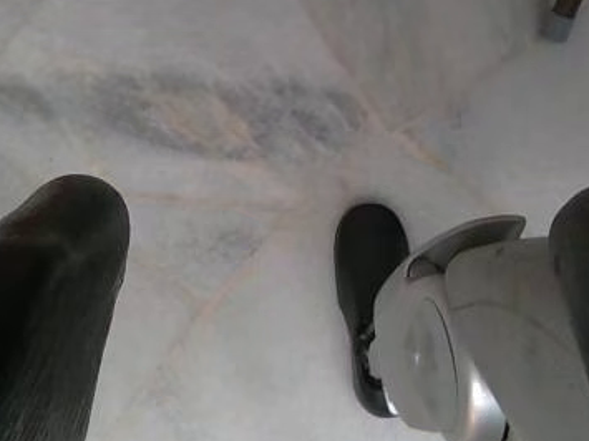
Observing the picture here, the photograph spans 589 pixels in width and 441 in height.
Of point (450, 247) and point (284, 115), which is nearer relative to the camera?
point (450, 247)

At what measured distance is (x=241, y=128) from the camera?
61.8cm

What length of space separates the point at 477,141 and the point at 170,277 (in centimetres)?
30.7

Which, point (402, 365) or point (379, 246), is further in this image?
point (379, 246)

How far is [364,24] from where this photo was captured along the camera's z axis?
2.001 feet

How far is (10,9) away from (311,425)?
476 millimetres

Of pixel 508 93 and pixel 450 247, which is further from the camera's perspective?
pixel 508 93

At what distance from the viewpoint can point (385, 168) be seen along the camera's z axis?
61.5 centimetres

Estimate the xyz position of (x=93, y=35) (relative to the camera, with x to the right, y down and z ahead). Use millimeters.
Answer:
(-187, -172, 619)

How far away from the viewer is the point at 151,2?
615mm

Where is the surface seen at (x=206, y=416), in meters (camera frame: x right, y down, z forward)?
(-0.081, 0.180, 0.632)

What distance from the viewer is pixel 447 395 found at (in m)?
0.275

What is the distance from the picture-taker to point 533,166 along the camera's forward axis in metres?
0.612

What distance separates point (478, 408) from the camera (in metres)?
0.256

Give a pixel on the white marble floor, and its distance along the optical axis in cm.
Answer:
[257, 0], 61.2 cm

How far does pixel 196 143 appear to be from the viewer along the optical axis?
0.620 meters

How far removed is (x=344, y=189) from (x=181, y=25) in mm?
213

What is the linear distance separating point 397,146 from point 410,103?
0.041 metres
